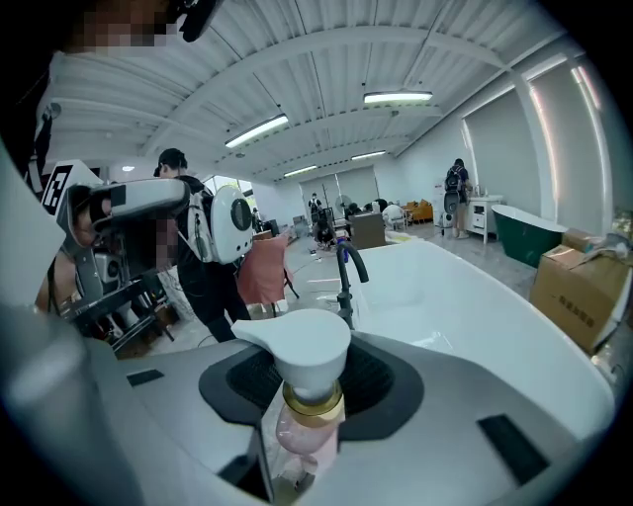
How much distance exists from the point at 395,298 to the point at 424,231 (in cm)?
305.3

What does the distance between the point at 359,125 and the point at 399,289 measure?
3.762 metres

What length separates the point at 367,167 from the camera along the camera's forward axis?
480.9 cm

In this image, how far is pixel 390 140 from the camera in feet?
12.079

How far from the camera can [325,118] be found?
2.345 metres

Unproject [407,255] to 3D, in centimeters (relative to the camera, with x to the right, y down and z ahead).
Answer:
(71.9, -0.6, 104.1)

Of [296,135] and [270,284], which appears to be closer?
[270,284]

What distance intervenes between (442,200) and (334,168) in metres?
3.637

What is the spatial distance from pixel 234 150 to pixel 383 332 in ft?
13.513

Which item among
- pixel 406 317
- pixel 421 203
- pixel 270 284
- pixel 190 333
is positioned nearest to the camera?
pixel 406 317

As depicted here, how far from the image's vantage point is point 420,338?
74.8 cm

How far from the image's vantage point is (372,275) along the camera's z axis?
1142 mm

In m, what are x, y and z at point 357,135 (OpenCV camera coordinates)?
(1.159, -3.265, 3.316)

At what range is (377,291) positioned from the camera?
1147 millimetres

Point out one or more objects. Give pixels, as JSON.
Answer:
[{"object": "bottle", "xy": [305, 422]}]

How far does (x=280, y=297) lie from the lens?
4.527 feet

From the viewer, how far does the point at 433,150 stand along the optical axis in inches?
115.62

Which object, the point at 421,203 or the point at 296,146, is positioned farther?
the point at 421,203
